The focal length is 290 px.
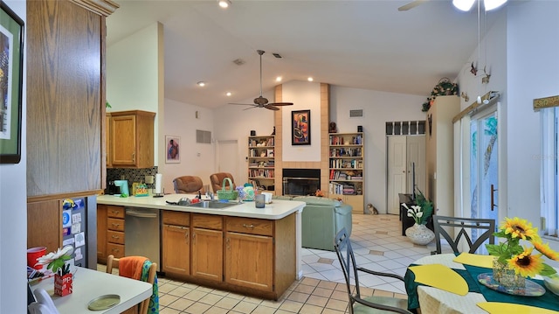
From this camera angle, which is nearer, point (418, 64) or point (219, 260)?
point (219, 260)

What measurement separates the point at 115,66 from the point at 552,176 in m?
5.75

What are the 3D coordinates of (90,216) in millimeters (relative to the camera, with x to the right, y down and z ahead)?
(-1366, 429, 2066)

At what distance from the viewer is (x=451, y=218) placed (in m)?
2.40

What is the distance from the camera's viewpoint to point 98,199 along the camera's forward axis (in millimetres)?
3666

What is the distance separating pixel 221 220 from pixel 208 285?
76cm

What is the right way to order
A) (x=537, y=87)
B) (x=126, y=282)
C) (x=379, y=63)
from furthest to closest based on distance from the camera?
(x=379, y=63) → (x=537, y=87) → (x=126, y=282)

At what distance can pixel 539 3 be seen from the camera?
7.68 feet

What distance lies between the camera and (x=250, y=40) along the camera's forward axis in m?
5.00

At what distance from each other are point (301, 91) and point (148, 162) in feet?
15.7

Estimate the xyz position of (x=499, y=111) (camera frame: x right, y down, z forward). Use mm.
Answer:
(2077, -429, 2705)

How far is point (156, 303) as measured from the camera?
1.57m

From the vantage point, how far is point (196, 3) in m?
3.95

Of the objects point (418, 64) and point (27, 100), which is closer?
point (27, 100)

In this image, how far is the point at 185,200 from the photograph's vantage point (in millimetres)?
3473

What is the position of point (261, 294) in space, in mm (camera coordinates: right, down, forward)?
(-177, 1353, 2822)

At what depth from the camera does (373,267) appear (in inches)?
144

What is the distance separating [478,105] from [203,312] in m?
3.49

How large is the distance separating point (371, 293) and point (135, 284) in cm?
239

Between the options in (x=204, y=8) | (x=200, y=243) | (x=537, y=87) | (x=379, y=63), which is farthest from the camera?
(x=379, y=63)

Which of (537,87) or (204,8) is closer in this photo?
(537,87)

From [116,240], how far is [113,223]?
0.21 metres

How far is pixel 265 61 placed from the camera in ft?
20.8
